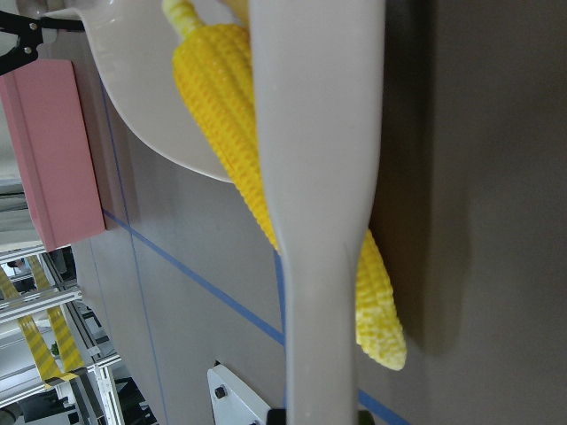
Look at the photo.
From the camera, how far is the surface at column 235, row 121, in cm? 17.7
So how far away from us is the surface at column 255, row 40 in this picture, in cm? 11.2
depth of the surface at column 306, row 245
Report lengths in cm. 11.1
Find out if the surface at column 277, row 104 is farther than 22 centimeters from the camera No.
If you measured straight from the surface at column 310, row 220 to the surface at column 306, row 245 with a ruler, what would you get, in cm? 0.7
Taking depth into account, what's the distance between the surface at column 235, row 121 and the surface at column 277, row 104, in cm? 7.1
